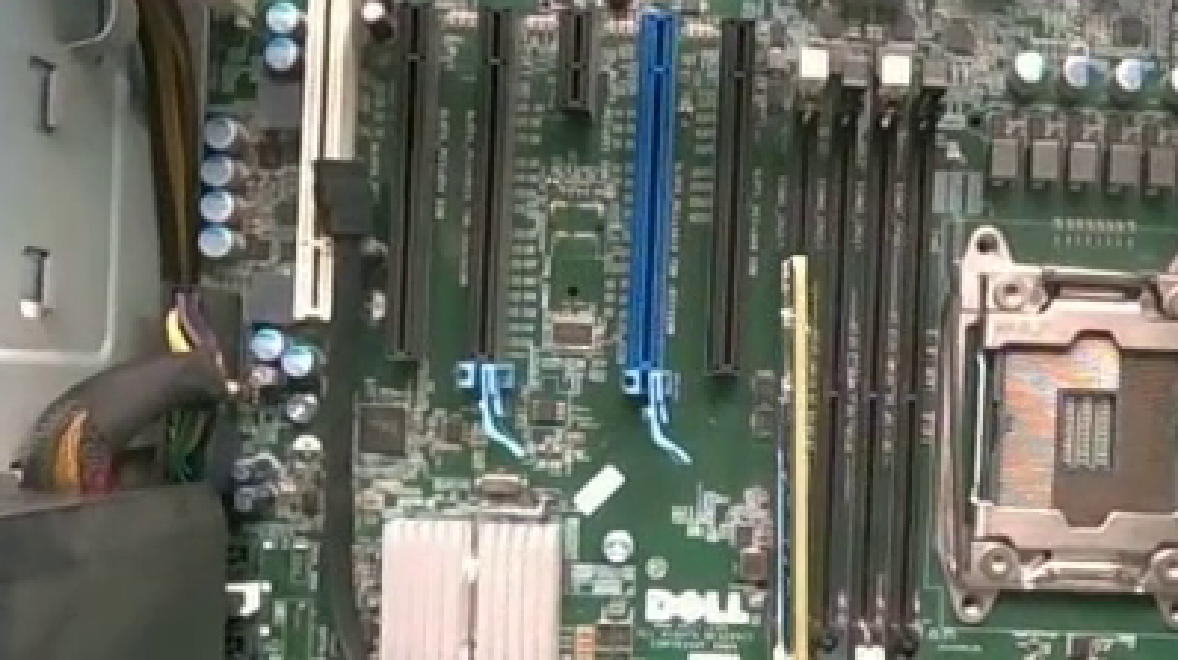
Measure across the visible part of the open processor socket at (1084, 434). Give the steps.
Real size ~ 8.5 cm
Endpoints: (1081, 593), (1089, 271)
Size in pixels = sqrt((1089 - 1081)**2 + (593 - 271)**2) = 322 px
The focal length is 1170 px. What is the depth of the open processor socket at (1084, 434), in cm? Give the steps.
Depth = focal length * real size / size in pixels = 1170 * 8.5 / 322 = 30.9 cm
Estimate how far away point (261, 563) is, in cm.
30.1
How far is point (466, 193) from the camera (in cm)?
30.2
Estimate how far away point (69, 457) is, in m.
0.230
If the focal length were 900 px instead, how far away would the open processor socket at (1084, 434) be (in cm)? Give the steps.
Depth = focal length * real size / size in pixels = 900 * 8.5 / 322 = 23.8 cm
